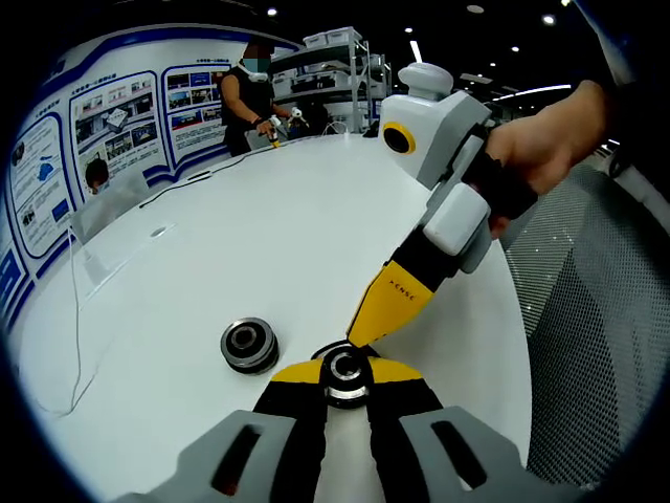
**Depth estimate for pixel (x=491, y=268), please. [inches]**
About 8.1 in.

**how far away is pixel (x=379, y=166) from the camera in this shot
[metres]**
About 0.579 m.

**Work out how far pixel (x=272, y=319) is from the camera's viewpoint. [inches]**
About 7.0 in.

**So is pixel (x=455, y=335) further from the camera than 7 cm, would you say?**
Yep.

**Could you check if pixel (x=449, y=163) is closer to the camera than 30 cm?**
Yep.

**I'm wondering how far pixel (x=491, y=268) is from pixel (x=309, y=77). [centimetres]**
About 267.6 cm.

